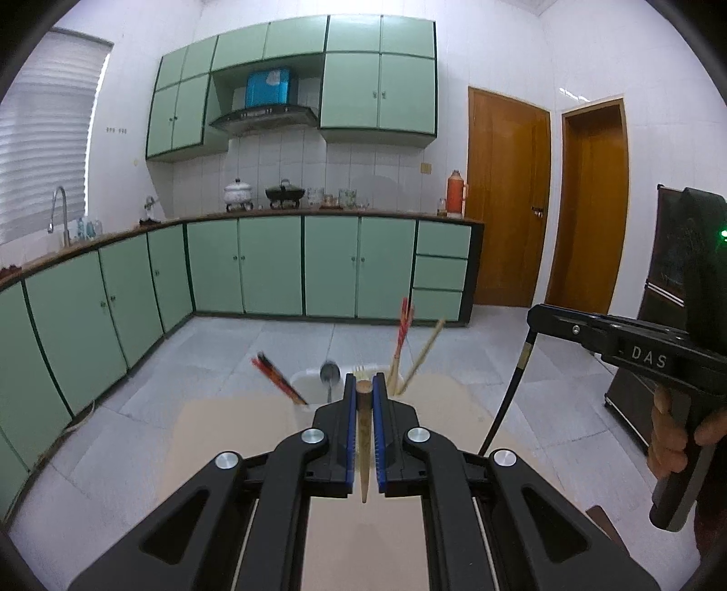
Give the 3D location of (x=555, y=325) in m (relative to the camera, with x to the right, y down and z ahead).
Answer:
(0.123, 0.010, 0.147)

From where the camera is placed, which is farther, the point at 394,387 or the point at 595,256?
the point at 595,256

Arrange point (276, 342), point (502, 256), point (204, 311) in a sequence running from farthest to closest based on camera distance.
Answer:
point (502, 256), point (204, 311), point (276, 342)

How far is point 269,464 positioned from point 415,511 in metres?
0.32

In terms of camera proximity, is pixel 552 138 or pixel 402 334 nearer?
pixel 402 334

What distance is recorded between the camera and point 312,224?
1.70 meters

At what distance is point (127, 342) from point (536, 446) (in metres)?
2.11

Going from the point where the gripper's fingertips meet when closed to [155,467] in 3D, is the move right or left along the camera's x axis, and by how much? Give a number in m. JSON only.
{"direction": "left", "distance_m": 0.792}

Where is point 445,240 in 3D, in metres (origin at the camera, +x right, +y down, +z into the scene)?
(0.534, -0.450, 1.717)

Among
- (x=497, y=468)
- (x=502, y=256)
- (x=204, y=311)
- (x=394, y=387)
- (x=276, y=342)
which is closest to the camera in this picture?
(x=497, y=468)

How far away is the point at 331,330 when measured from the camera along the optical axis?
187.3 centimetres

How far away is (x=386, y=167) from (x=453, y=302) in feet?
3.90

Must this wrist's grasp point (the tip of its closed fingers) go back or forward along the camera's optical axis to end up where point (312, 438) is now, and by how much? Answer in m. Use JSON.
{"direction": "back", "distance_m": 0.051}

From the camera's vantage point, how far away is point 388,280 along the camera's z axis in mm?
1835

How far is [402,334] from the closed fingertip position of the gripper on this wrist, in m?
0.26

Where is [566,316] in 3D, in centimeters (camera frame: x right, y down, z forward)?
(13.0, 0.4, 14.3)

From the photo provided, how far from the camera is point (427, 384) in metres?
0.55

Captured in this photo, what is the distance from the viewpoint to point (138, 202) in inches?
62.66

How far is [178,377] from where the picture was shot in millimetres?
1241

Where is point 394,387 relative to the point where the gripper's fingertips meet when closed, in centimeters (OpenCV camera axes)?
(4.3, 7.3, 24.5)

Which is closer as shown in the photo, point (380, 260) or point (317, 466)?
point (317, 466)

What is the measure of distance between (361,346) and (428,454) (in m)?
1.64

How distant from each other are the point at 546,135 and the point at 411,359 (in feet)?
7.91

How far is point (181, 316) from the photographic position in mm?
1748

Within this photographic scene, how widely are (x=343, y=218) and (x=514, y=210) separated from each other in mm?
1568

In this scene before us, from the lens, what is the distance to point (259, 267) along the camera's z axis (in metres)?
1.81

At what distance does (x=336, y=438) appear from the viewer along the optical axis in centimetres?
8.4
